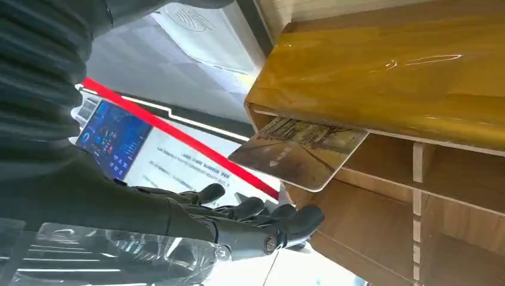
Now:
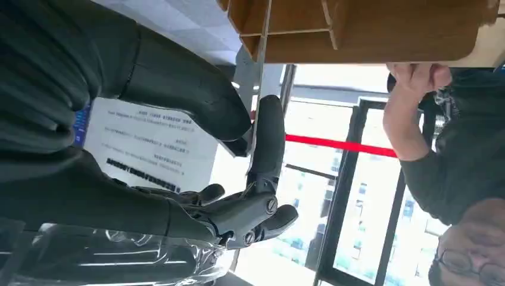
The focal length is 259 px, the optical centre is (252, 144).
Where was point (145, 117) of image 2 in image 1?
[187, 160]
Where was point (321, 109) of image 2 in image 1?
hidden
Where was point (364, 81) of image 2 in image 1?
hidden
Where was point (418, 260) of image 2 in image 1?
out of view
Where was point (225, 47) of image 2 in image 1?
hidden
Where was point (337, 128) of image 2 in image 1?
hidden
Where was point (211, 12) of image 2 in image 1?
hidden
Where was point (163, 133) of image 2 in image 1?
[199, 180]
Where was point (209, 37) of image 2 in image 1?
hidden
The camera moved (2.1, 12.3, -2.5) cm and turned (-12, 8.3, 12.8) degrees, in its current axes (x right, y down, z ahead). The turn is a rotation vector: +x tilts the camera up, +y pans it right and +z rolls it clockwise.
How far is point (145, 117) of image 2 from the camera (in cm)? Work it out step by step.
Same point in image 1: (187, 160)
Lens distortion: small
Corrected for the turn = (187, 160) rotated by (12, -8.3, -12.8) degrees = (145, 124)
Shift in y = 124 − 117 = 7 px, too small to triangulate
Depth ≈ 381.3 cm
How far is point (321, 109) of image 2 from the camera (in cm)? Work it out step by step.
Same point in image 1: hidden, so can't triangulate
Depth ≈ 359.6 cm
